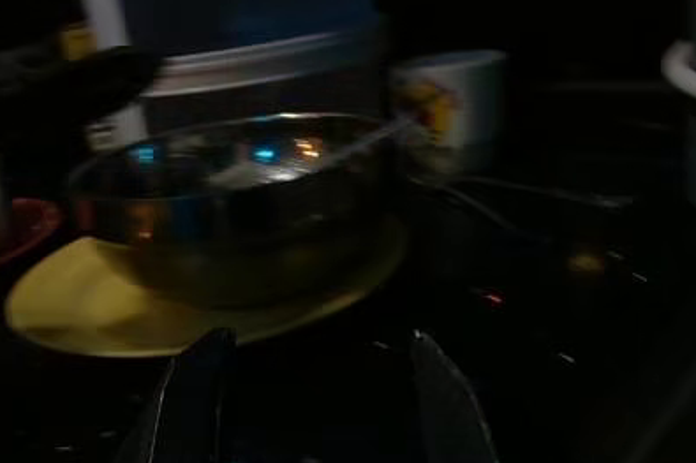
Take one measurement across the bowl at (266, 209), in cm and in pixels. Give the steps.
True span ≈ 13.7 cm
Edges: (94, 236), (384, 191)
Span in pixels = √((384 − 94)² + (236 − 191)²) = 293 px
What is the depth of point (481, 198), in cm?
44.8
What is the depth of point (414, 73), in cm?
49.7
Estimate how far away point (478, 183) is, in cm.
47.4
